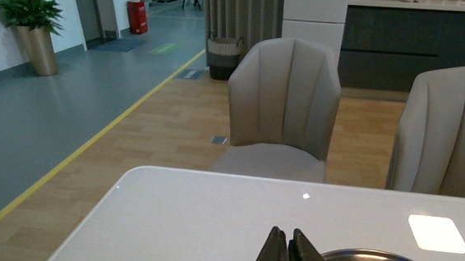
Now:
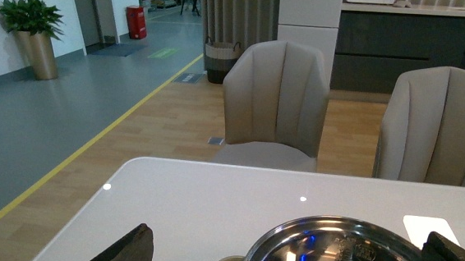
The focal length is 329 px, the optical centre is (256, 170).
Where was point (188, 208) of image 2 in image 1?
[194, 224]
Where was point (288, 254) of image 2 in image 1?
out of view
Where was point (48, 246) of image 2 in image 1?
out of view
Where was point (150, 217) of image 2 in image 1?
[154, 235]
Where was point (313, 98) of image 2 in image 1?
[323, 99]
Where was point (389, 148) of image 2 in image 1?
[405, 153]
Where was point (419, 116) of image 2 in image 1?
[437, 120]
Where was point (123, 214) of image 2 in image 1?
[124, 231]
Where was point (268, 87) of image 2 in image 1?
[275, 87]
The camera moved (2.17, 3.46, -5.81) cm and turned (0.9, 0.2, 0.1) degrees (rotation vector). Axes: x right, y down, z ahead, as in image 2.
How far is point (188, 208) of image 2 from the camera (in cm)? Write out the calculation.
Match in image 1: (194, 224)
Lens distortion: small
Corrected for the turn = (194, 224) rotated by (-0.9, -0.2, -0.1) degrees = (193, 229)
Disparity in y = 229 - 208 = 21 px
Pixels from centre = 229 - 170 = 59 px
Depth = (focal length * move down - pixels from centre * move ahead) / disparity = (329 * 3.46 - 59 * (-5.81)) / 21 = (1138.34 - (-342.79)) / 21 = 1481.13 / 21 = 70.5 cm
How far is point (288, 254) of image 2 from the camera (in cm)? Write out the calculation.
Match in image 1: out of view, so can't triangulate
Depth ~ 41.4 cm
